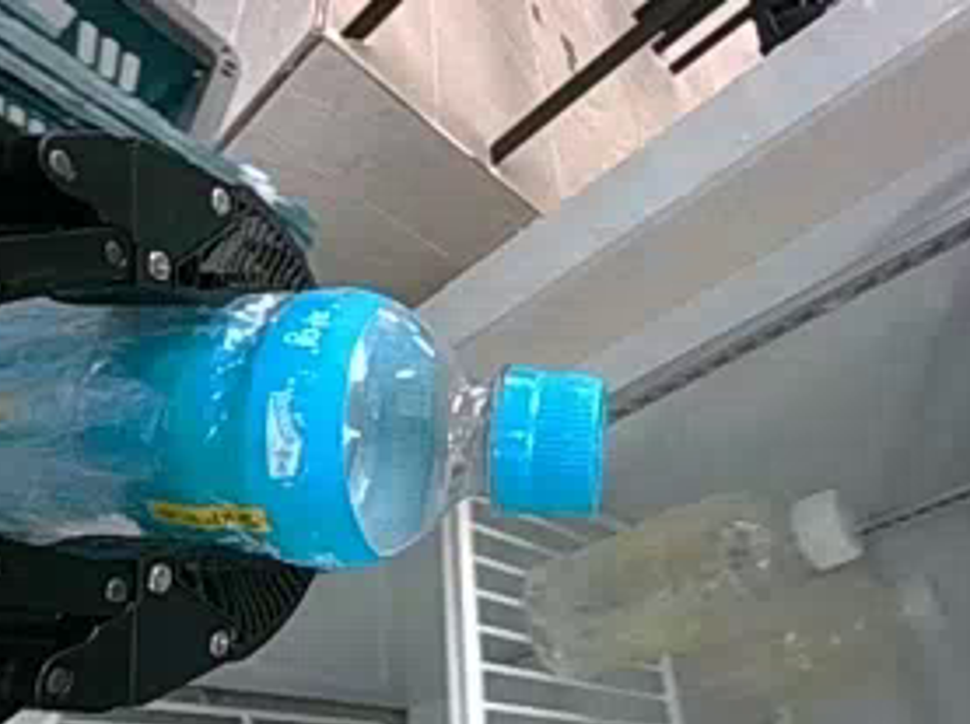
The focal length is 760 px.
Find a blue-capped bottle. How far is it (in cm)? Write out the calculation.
Pixel: (274, 428)
Endpoints: (266, 295), (266, 550)
Apparent span = 550 − 295 = 255 px
Real span ≈ 5.2 cm
Depth = focal length × real span ÷ apparent span = 760 × 5.2 ÷ 255 = 15.5 cm
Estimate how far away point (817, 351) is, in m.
0.358
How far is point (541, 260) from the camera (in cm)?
31.3
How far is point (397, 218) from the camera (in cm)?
118.3
